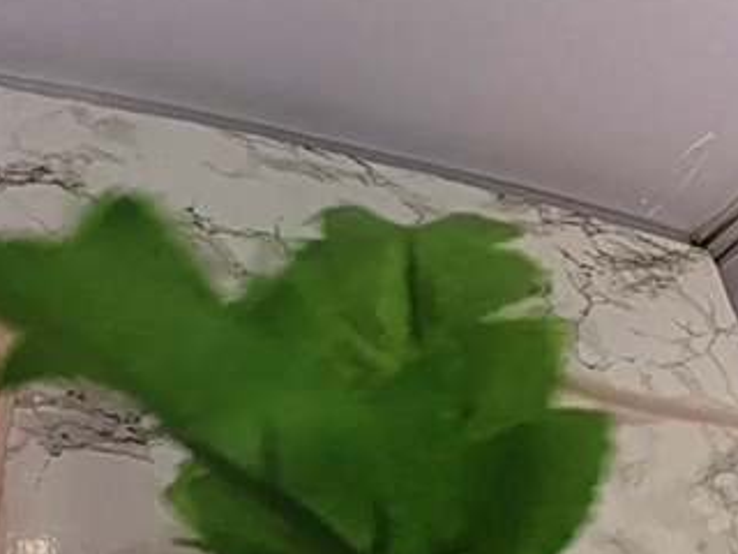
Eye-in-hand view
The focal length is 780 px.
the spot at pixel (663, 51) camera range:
50.9 cm
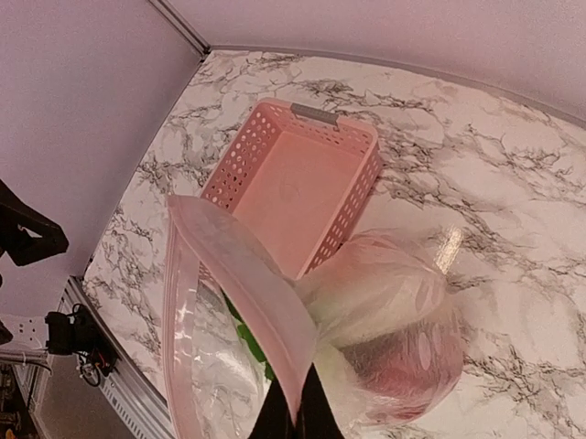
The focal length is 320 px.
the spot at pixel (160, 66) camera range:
72.6 cm
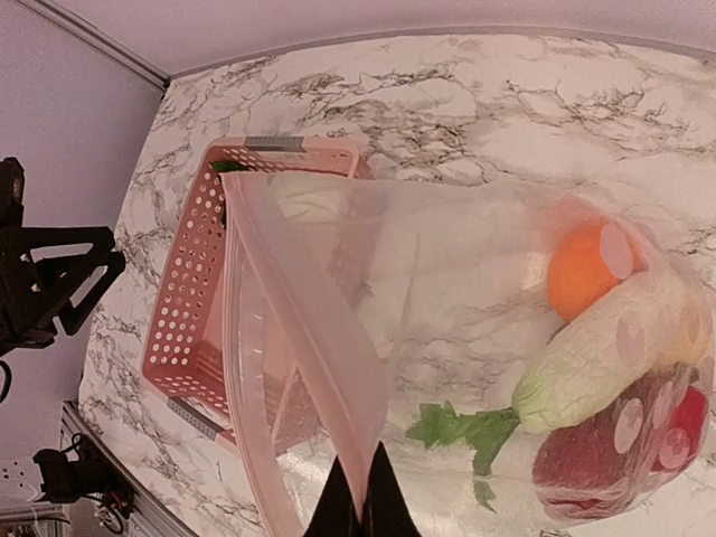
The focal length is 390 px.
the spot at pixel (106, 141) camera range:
65.3 cm
